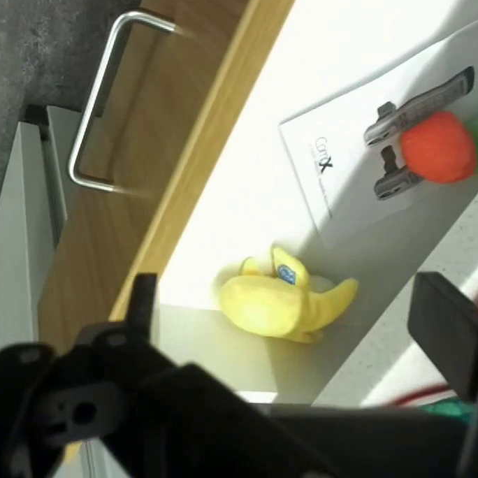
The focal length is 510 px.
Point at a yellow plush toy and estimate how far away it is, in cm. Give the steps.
Pixel: (263, 307)
Endpoints: (231, 276), (334, 320)
Span in the image = √((334 - 231)² + (320 - 276)²) = 112 px
True span ≈ 10.0 cm
Depth = focal length × true span / span in the image = 510 × 10.0 / 112 = 45.5 cm
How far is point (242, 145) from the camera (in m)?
0.39
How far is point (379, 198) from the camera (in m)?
0.46
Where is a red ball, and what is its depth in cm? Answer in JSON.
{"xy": [437, 147], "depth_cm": 40.8}
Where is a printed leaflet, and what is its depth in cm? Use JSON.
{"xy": [343, 177], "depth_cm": 43.4}
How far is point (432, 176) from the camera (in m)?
0.43
